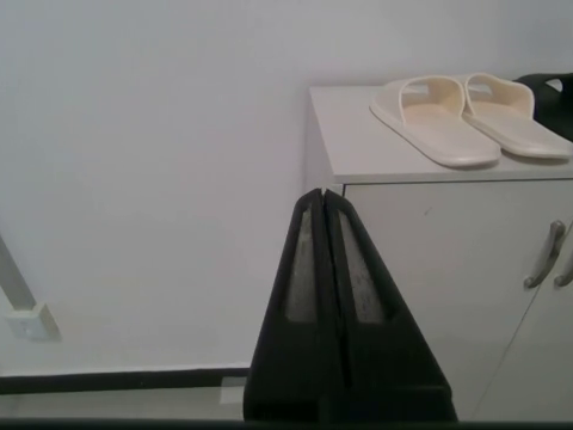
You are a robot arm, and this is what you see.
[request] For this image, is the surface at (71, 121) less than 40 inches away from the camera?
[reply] Yep
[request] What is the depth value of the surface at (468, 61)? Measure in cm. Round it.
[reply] I'd say 52 centimeters.
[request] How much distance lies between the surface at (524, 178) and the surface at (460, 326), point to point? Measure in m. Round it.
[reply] 0.19 meters
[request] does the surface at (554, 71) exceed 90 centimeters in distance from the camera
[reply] Nope
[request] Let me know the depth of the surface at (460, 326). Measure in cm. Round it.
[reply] That's 43 centimeters.
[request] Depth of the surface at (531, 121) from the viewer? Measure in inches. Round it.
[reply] 14 inches or so.
